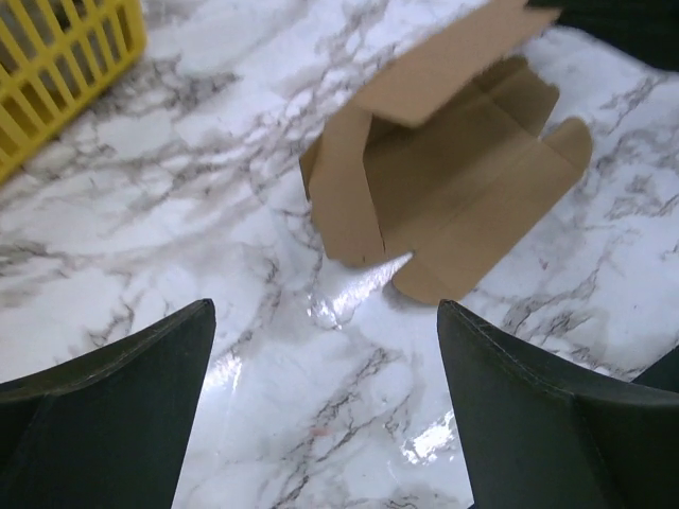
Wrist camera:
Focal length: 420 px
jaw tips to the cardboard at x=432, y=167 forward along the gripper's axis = 20 centimetres
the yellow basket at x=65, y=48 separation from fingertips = 27 centimetres
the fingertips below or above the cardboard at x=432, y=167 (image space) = below
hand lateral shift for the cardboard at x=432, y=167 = 8 centimetres right
